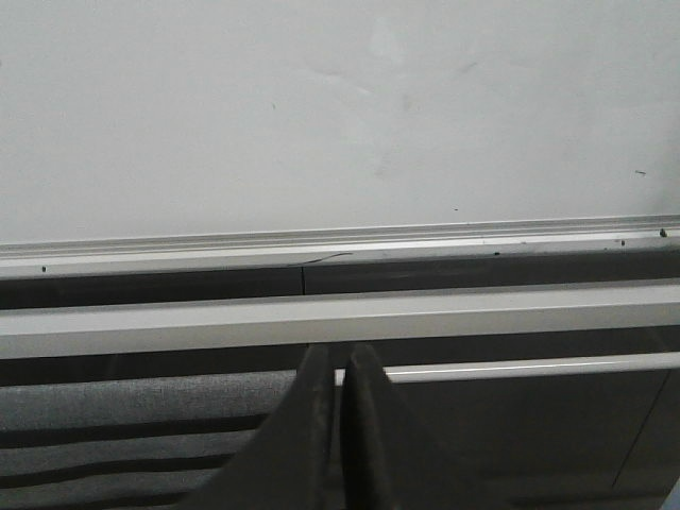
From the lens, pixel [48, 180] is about 23.4 centimeters away.
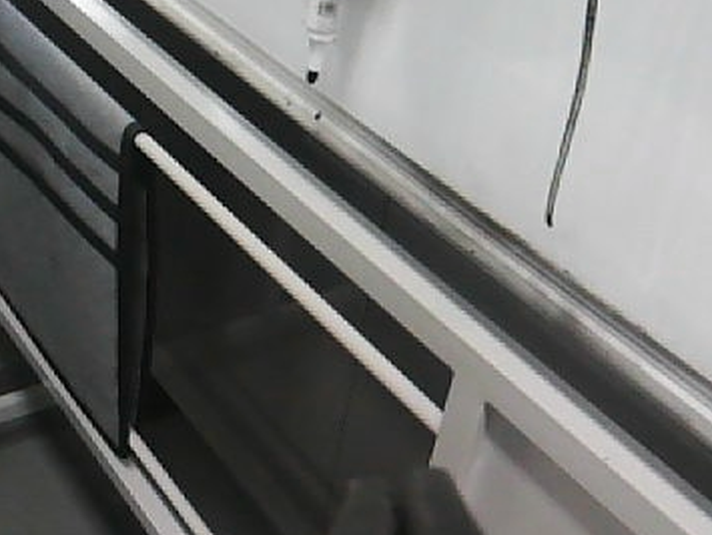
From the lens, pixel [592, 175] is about 32.8 centimeters away.
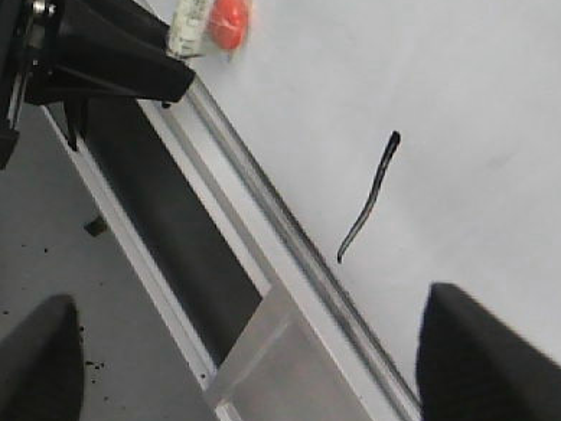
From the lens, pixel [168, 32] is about 31.8 centimeters away.
